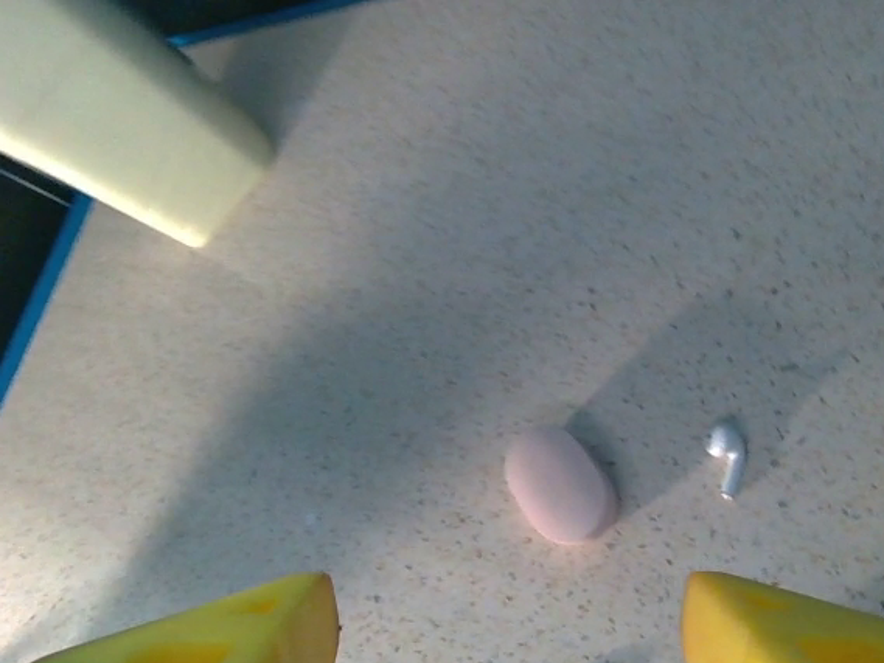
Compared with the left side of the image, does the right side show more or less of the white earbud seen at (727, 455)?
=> more
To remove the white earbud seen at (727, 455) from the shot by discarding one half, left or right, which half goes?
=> right
